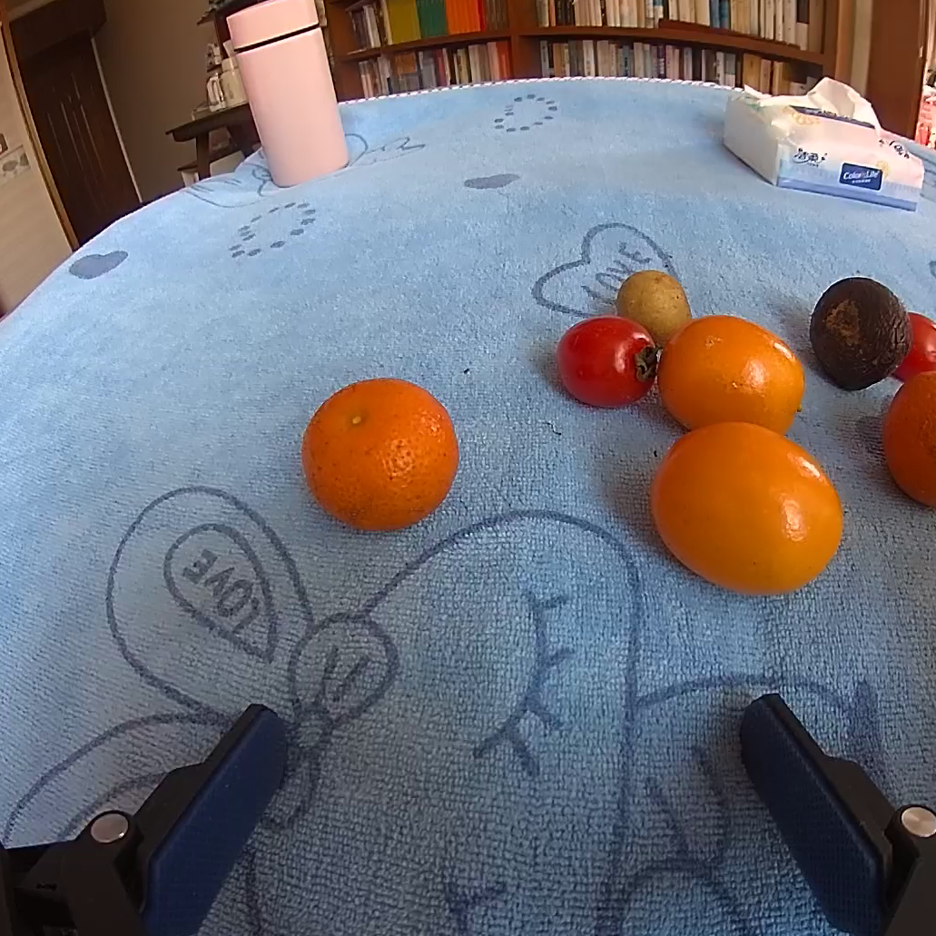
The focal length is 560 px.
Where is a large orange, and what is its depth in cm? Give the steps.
Location: (379, 449)
Opposite edges: (301, 454), (458, 454)
Size in the image = 458 - 301 = 157 px
Actual size ≈ 3.7 cm
Distance = focal length * actual size / size in the image = 560 * 3.7 / 157 = 13.2 cm
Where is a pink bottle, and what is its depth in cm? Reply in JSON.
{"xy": [308, 126], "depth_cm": 30.5}
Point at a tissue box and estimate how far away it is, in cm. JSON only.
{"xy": [802, 146], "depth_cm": 24.1}
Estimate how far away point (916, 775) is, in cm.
9.2
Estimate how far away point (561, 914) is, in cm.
8.5
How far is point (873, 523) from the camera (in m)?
0.13
